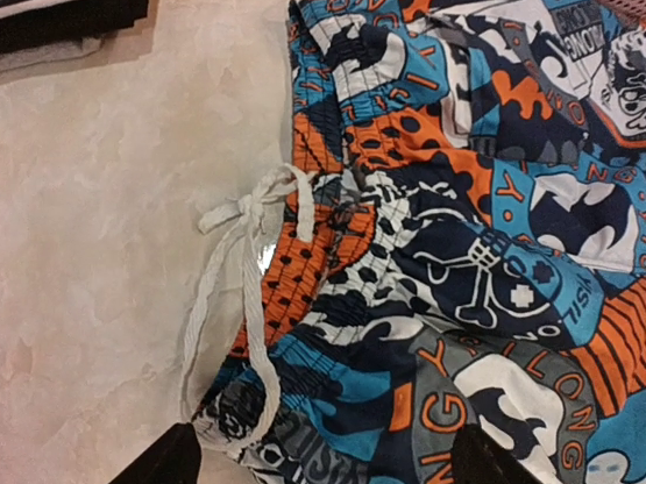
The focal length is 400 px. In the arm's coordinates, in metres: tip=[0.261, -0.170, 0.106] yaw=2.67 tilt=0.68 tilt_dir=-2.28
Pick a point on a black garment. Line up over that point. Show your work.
Black garment: at (121, 2)
Spot straight below the gripper: (297, 407)
Offset right in the picture ≈ -0.107 m
Offset up in the picture ≈ 0.206 m
Picture right, in the arm's axes = (cos(yaw), sin(yaw)) = (cos(2.67), sin(2.67)) = (-0.891, 0.454)
Picture up, in the arm's axes = (-sin(yaw), cos(yaw)) = (-0.454, -0.891)
Move = offset right × picture right + offset up × picture up = -0.107 × (-0.891, 0.454) + 0.206 × (-0.454, -0.891) = (0.002, -0.232) m
Target = tip + move = (0.261, -0.170) + (0.002, -0.232) = (0.263, -0.402) m
Length of the move = √(0.002² + (-0.232)²) = 0.232 m
Lined up before moving (within 0.02 m)? 0.232 ≥ 0.02, so no
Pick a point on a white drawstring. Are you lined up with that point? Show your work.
White drawstring: at (286, 179)
Spot straight below the gripper: (297, 407)
Offset right in the picture ≈ -0.003 m
Offset up in the picture ≈ 0.113 m
Picture right, in the arm's axes = (cos(yaw), sin(yaw)) = (cos(2.67), sin(2.67)) = (-0.891, 0.454)
Picture up, in the arm's axes = (-sin(yaw), cos(yaw)) = (-0.454, -0.891)
Move = offset right × picture right + offset up × picture up = -0.003 × (-0.891, 0.454) + 0.113 × (-0.454, -0.891) = (-0.049, -0.102) m
Target = tip + move = (0.261, -0.170) + (-0.049, -0.102) = (0.212, -0.272) m
Length of the move = √((-0.049)² + (-0.102)²) = 0.113 m
Lined up (within 0.02 m)? 0.113 ≥ 0.02, so no
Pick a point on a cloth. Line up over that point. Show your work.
Cloth: at (494, 278)
Spot straight below the gripper: (297, 407)
Offset right in the picture ≈ 0.098 m
Offset up in the picture ≈ 0.056 m
Picture right, in the arm's axes = (cos(yaw), sin(yaw)) = (cos(2.67), sin(2.67)) = (-0.891, 0.454)
Picture up, in the arm's axes = (-sin(yaw), cos(yaw)) = (-0.454, -0.891)
Move = offset right × picture right + offset up × picture up = 0.098 × (-0.891, 0.454) + 0.056 × (-0.454, -0.891) = (-0.113, -0.005) m
Target = tip + move = (0.261, -0.170) + (-0.113, -0.005) = (0.148, -0.175) m
Length of the move = √((-0.113)² + (-0.005)²) = 0.113 m
Lined up before moving (within 0.02 m)? 0.113 ≥ 0.02, so no
